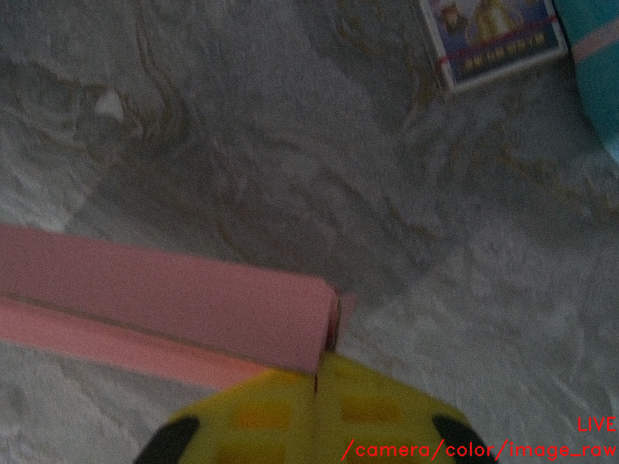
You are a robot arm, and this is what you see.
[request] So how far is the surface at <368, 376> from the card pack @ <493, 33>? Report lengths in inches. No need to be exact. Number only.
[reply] 8
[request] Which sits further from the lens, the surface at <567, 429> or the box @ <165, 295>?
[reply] surface at <567, 429>
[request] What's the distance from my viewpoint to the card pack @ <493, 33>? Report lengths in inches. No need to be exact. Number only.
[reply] 8
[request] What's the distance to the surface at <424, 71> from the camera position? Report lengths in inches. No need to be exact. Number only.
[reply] 9
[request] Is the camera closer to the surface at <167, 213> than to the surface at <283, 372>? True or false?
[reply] false
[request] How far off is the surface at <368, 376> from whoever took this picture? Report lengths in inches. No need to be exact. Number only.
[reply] 3
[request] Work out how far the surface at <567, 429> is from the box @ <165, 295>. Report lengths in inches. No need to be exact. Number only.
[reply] 9
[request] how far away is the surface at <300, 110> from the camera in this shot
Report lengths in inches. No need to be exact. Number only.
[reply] 9
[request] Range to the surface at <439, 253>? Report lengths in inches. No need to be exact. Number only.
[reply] 9
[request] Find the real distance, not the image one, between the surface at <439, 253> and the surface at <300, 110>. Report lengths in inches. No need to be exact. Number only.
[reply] 5
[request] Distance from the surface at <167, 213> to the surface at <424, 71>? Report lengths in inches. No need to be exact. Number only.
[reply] 7
